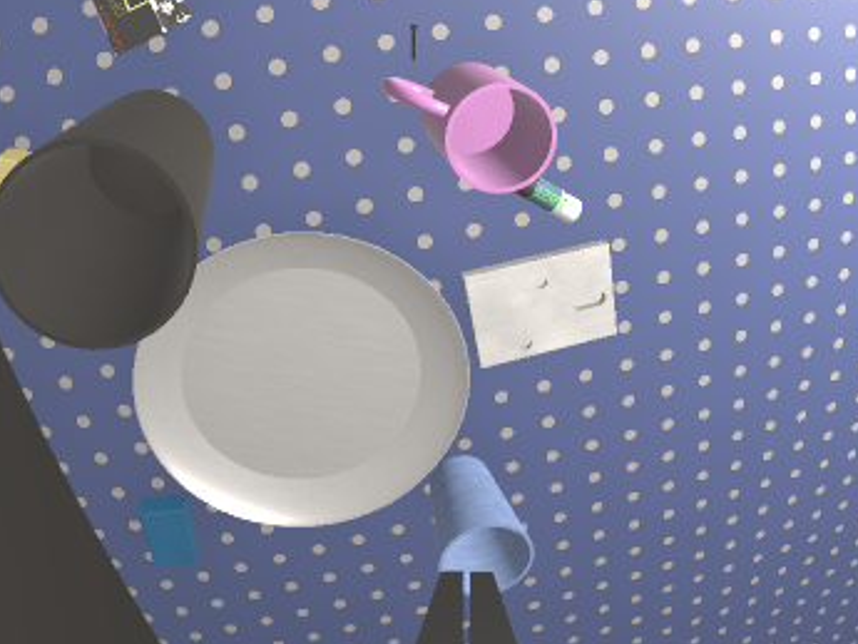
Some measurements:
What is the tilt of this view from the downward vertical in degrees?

Approx. 27°

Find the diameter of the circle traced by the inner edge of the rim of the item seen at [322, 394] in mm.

Approx. 246mm

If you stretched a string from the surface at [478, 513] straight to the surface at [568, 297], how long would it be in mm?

Approx. 175mm

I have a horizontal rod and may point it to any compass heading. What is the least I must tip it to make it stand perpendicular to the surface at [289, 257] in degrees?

Approx. 65°

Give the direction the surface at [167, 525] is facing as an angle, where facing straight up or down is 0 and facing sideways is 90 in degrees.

Approx. 1°

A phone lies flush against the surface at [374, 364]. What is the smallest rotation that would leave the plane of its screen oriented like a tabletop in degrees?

Approx. 0°

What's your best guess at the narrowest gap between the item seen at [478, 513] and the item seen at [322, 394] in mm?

Approx. 15mm

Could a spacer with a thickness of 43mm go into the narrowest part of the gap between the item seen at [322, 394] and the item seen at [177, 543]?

No

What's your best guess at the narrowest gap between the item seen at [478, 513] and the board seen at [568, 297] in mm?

Approx. 86mm

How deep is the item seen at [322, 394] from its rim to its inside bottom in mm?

Approx. 20mm

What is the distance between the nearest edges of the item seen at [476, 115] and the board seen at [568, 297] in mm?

Approx. 84mm

